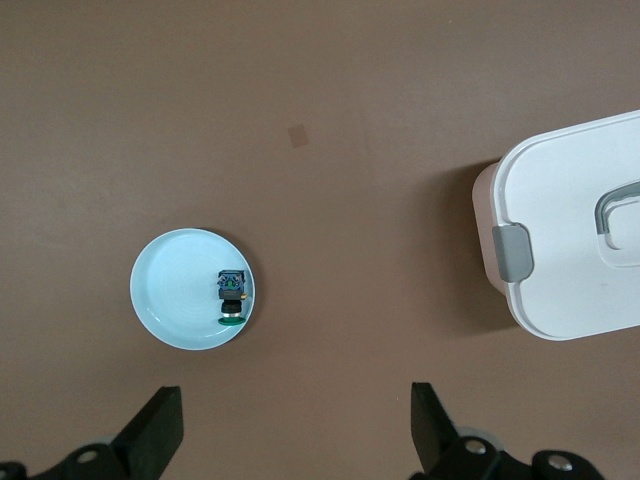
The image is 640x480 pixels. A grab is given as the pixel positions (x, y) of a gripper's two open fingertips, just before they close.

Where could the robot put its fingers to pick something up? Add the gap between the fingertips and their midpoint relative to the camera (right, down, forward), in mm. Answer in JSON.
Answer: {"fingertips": [[212, 292], [267, 288]], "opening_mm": 84, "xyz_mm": [-125, 70, 583]}

